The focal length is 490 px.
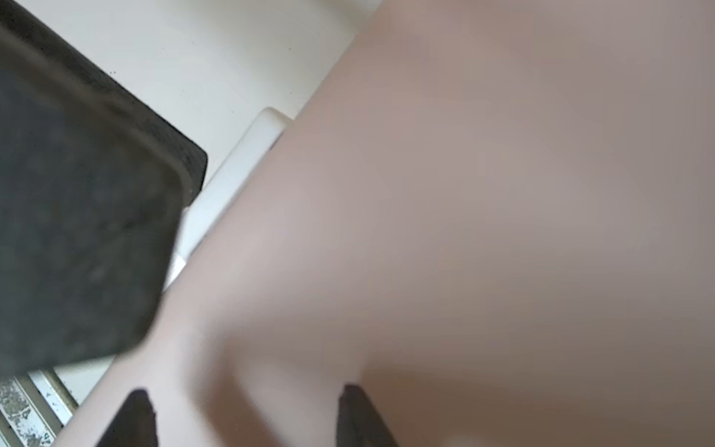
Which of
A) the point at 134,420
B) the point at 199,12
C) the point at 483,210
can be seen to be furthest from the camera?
the point at 199,12

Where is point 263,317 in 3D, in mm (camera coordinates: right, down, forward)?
(-21, 19, 109)

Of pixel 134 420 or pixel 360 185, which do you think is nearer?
pixel 134 420

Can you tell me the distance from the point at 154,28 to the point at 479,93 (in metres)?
0.23

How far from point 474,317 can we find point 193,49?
0.22m

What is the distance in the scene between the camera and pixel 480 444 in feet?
0.35

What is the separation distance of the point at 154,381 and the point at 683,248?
107 mm

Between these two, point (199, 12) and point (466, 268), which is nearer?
point (466, 268)

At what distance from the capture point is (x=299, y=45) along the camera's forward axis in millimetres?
260

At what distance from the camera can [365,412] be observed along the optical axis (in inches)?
3.81

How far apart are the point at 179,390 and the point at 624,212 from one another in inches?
3.73

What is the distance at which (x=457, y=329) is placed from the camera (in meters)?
0.11

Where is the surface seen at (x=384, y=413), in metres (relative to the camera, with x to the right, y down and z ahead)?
(0.003, 0.034, 0.107)

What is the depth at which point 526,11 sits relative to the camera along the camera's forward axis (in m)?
0.11

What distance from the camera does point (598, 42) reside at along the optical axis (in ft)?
0.36

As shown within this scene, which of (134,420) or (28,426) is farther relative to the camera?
(28,426)

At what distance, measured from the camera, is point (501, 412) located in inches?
4.24

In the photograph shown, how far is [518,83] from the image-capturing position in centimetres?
10.6

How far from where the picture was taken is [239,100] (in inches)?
10.40

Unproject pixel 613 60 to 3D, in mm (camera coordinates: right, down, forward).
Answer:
(48, -31, 108)

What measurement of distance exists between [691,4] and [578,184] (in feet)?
0.13

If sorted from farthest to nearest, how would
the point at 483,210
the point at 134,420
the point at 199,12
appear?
the point at 199,12 > the point at 483,210 > the point at 134,420
